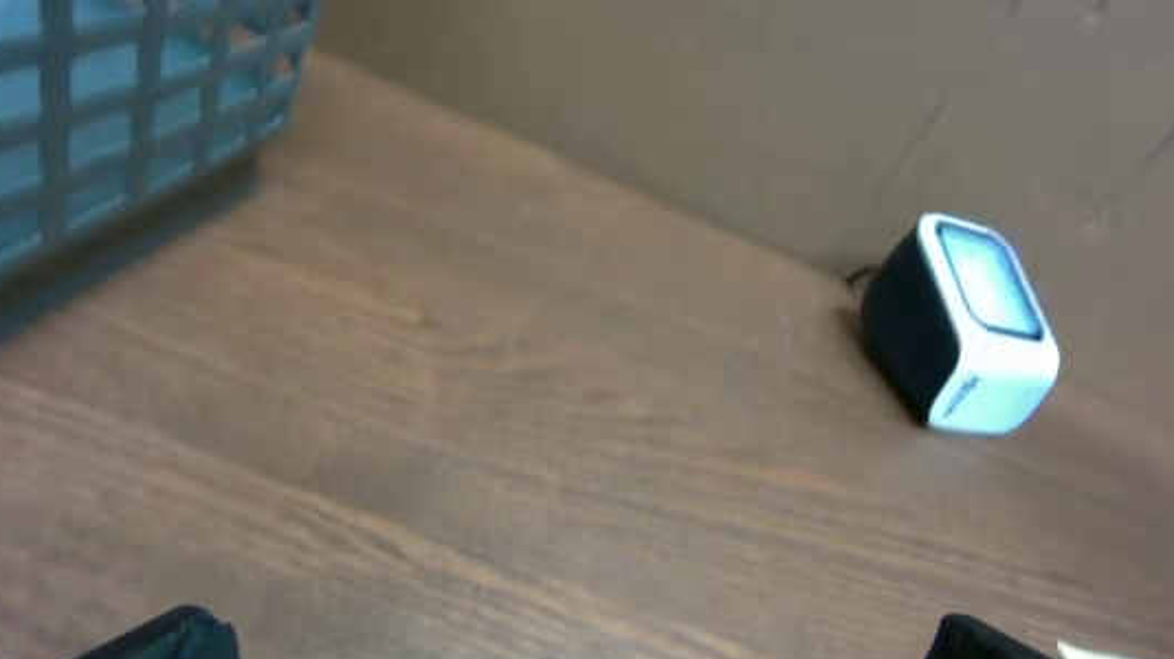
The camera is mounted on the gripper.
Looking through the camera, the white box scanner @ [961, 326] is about 41.7 cm away.
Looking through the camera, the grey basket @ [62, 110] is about 20.2 cm away.
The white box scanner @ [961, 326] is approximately 11.3 cm in width.
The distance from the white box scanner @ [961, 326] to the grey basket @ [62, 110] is 43.5 cm.
